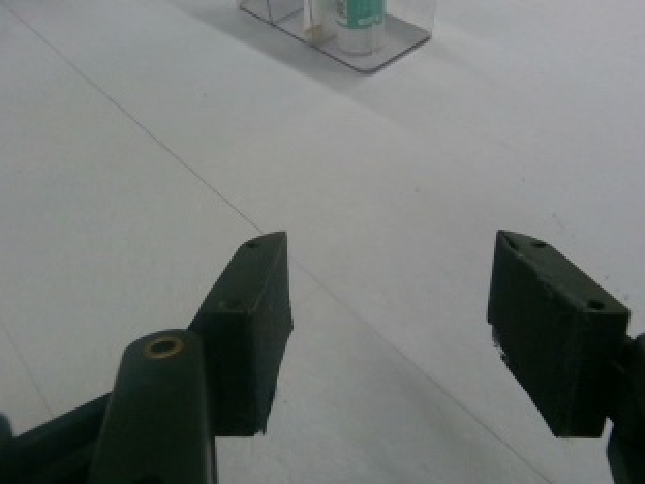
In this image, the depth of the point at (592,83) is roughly 22.4 cm.
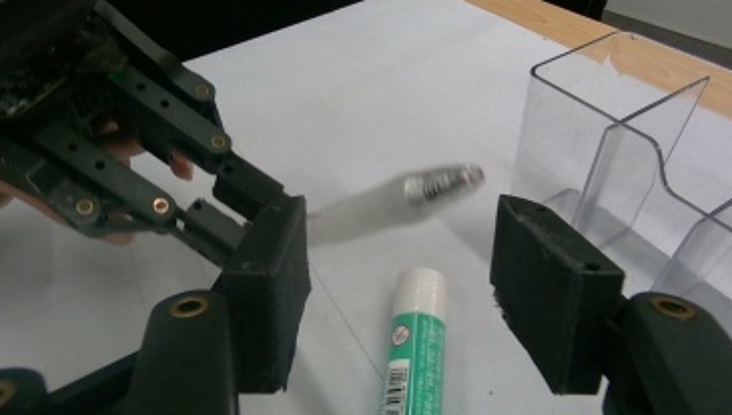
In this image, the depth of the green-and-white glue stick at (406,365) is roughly 18.0 cm.
